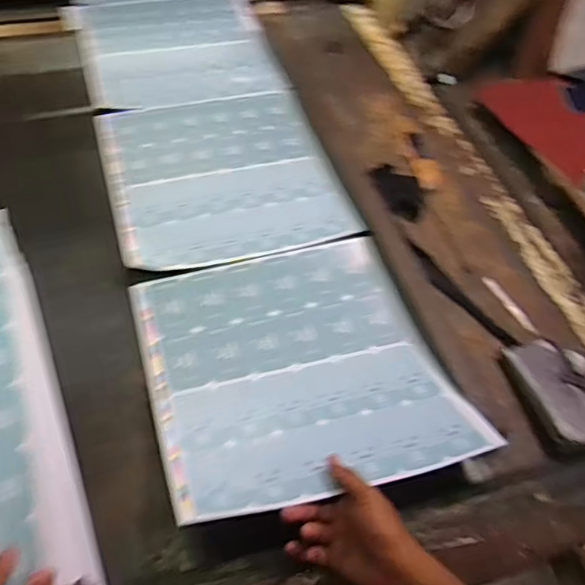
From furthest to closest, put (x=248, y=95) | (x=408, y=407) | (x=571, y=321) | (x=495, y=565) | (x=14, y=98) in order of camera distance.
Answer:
(x=248, y=95) > (x=14, y=98) > (x=571, y=321) > (x=408, y=407) > (x=495, y=565)

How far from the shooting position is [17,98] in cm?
100.4

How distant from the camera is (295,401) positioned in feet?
2.29

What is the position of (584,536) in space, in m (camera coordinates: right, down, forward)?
(0.326, 0.273, 0.641)

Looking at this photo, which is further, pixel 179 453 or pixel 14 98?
pixel 14 98

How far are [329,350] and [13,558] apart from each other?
48.9cm

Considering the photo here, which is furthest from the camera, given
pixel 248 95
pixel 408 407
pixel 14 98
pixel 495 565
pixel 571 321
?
pixel 248 95

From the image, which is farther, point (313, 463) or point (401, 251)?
point (401, 251)

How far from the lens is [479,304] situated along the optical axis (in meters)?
0.85

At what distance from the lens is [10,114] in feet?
3.21

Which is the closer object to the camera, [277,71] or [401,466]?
[401,466]

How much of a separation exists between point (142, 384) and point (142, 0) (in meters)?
0.99

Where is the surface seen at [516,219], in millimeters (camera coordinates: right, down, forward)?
(372, -122, 955)

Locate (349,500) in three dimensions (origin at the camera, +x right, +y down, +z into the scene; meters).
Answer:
(0.056, 0.204, 0.565)

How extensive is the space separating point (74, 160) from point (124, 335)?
1.229 feet

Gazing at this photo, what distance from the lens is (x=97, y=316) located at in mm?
766

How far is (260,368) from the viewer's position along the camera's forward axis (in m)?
0.75

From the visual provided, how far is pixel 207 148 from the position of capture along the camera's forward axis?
1.01m

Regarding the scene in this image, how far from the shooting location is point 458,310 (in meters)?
0.83

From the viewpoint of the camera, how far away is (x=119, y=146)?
99.3 centimetres

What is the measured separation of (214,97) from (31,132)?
1.099 feet

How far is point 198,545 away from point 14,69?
3.090 ft

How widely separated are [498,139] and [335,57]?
1.25 metres
